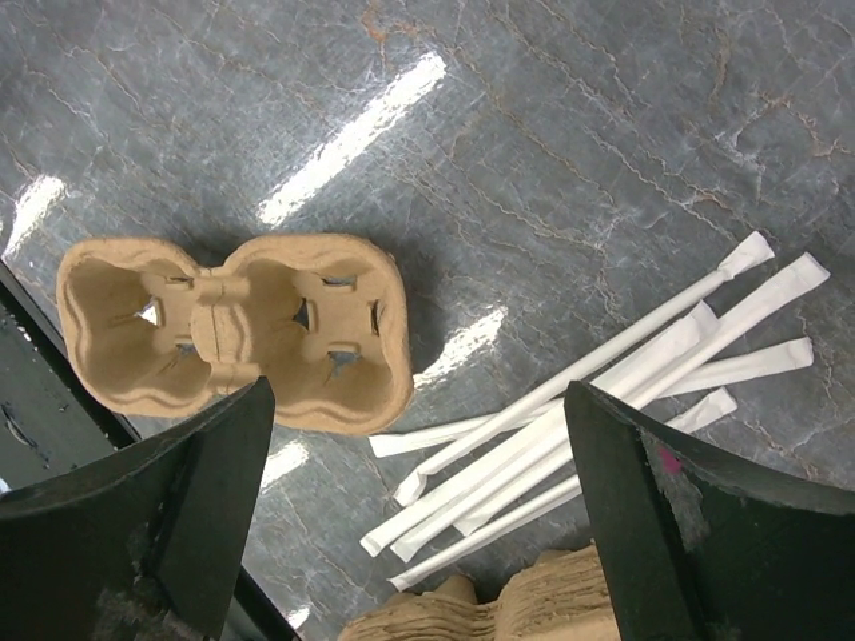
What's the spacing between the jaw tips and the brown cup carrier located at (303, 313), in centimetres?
17.6 centimetres.

